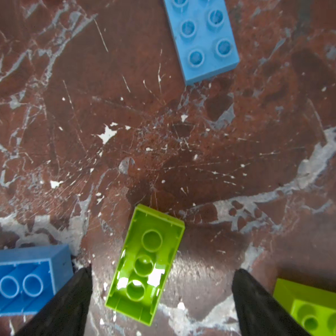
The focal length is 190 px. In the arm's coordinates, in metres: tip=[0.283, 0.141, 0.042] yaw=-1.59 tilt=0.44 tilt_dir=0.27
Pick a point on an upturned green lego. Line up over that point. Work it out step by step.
Upturned green lego: at (145, 264)
Spot straight below the gripper: (162, 254)
Offset right in the image ≈ -0.011 m
Offset up in the image ≈ -0.008 m
Image right, in the arm's axes = (cos(yaw), sin(yaw)) = (cos(-1.59), sin(-1.59)) = (-0.019, -1.000)
Image up, in the arm's axes = (-sin(yaw), cos(yaw)) = (1.000, -0.019)
Move = offset right × image right + offset up × image up = -0.011 × (-0.019, -1.000) + (-0.008) × (1.000, -0.019) = (-0.008, 0.011) m
Target = tip + move = (0.283, 0.141) + (-0.008, 0.011) = (0.275, 0.152) m
Length of the move = √((-0.008)² + 0.011²) = 0.014 m
Lined up before moving (within 0.02 m)? 0.014 < 0.02, so yes
